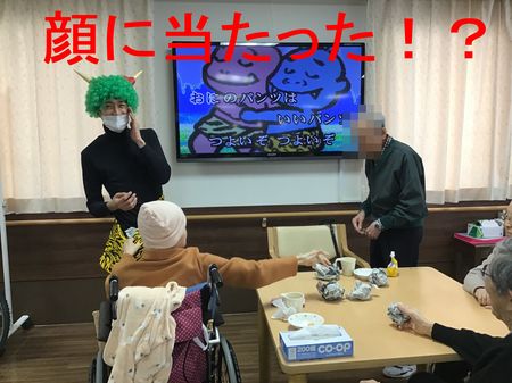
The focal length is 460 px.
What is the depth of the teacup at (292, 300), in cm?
201.0
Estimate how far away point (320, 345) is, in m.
1.611
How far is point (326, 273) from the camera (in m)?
2.381
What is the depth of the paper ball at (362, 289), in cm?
213.9
